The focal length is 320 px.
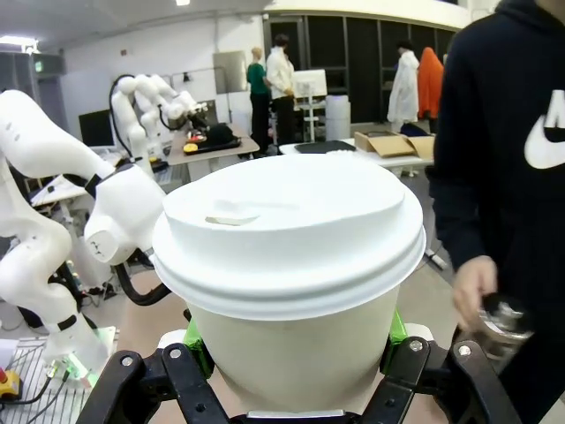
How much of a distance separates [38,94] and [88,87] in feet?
3.302

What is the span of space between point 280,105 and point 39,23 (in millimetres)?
3786

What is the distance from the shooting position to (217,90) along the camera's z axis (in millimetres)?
5686

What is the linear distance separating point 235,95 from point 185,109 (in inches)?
161.40

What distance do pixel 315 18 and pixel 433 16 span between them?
8.690 feet

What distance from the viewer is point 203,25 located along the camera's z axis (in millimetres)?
5115

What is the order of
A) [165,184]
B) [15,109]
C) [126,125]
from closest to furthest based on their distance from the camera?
[15,109] → [126,125] → [165,184]

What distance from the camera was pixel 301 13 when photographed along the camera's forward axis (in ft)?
17.461

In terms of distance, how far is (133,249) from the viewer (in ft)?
1.587

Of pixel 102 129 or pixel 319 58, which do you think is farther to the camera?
pixel 319 58

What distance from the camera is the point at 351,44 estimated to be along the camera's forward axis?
5820 millimetres

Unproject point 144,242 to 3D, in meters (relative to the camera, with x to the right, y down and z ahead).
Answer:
(-0.210, 0.035, 0.459)

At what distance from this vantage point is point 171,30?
500.1 cm

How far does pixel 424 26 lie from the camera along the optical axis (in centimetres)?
582.2

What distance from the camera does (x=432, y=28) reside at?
5.864 metres

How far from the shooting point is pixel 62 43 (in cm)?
421.4

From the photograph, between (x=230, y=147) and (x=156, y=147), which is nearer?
(x=230, y=147)

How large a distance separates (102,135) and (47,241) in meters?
2.397

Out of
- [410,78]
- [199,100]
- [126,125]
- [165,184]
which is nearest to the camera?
[126,125]

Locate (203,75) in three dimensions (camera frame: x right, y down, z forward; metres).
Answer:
(-1.479, -2.703, 5.506)

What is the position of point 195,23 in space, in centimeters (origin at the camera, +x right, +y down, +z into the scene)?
(-161.5, -365.0, 506.3)

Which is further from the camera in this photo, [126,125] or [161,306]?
[126,125]

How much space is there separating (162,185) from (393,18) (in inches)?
243.93
